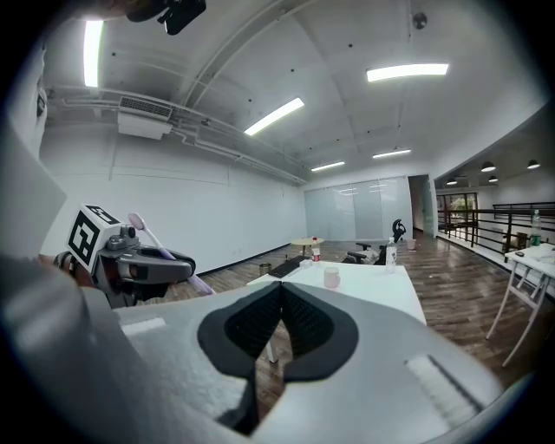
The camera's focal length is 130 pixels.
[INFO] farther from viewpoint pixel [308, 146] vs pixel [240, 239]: pixel [308, 146]
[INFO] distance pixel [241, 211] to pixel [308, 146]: 3.34m
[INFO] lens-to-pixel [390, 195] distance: 3.94m
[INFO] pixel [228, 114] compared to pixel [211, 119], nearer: pixel [211, 119]
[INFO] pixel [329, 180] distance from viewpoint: 5.27m
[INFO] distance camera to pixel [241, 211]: 3.50m
